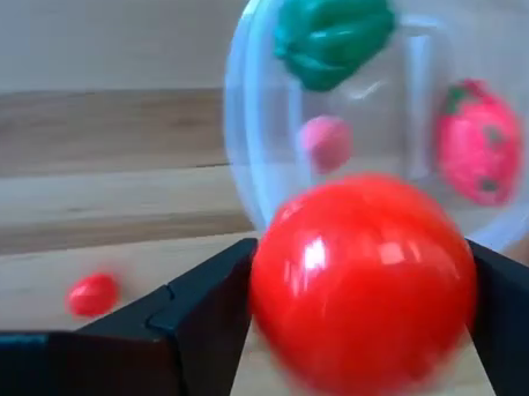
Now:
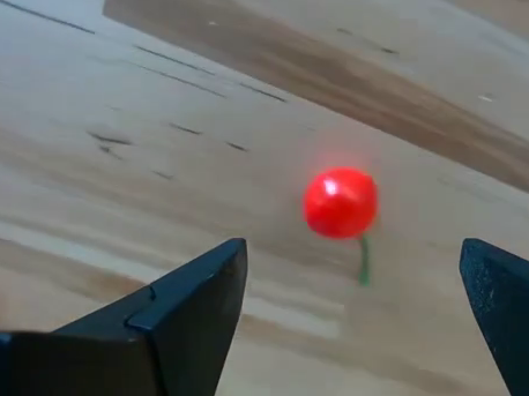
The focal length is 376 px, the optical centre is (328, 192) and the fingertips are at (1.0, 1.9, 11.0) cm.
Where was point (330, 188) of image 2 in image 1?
[79, 291]
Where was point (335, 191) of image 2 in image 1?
[86, 292]
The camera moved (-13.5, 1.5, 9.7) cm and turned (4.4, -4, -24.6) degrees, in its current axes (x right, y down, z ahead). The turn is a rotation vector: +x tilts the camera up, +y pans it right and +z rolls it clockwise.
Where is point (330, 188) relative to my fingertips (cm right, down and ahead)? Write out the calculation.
Match in image 1: (79, 291)
Lens distortion: small
With the camera's turn undone = (79, 291) rotated by (-4.4, 4, 24.6) degrees = (88, 212)
Parallax in x = 88 - 330 = -242 px
Pixels from centre = 88 - 328 = -240 px
Depth = (focal length · move right - pixels from centre · move ahead) / parallax = (376 · (-13.5) - (-240) · 9.7) / (-242) = (-5076 - (-2328)) / (-242) = -2748 / (-242) = 11.4 cm
Right of the camera = (x - centre x) · depth / focal length = (330 - 328) · 11.4 / 376 = 0.1 cm
Down from the camera = (y - centre y) · depth / focal length = (188 - 192) · 11.4 / 376 = -0.1 cm
Offset = (right, down, depth) - fingertips = (0.1, -0.1, 11.4) - (1.0, 1.9, 11.0) = (-0.9, -2.0, 0.4) cm
Between the fingers? maybe
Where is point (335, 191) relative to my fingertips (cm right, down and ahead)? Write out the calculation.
Match in image 1: (86, 292)
Lens distortion: small
With the camera's turn undone = (86, 292) rotated by (-4.4, 4, 24.6) degrees = (94, 215)
Parallax in x = 94 - 335 = -241 px
Pixels from centre = 94 - 328 = -234 px
Depth = (focal length · move right - pixels from centre · move ahead) / parallax = (376 · (-13.5) - (-234) · 9.7) / (-241) = (-5076 - (-2269.8)) / (-241) = -2806.2 / (-241) = 11.6 cm
Right of the camera = (x - centre x) · depth / focal length = (335 - 328) · 11.6 / 376 = 0.2 cm
Down from the camera = (y - centre y) · depth / focal length = (191 - 192) · 11.6 / 376 = 0.0 cm
Offset = (right, down, depth) - fingertips = (0.2, 0.0, 11.6) - (1.0, 1.9, 11.0) = (-0.8, -1.9, 0.6) cm
Between the fingers? maybe
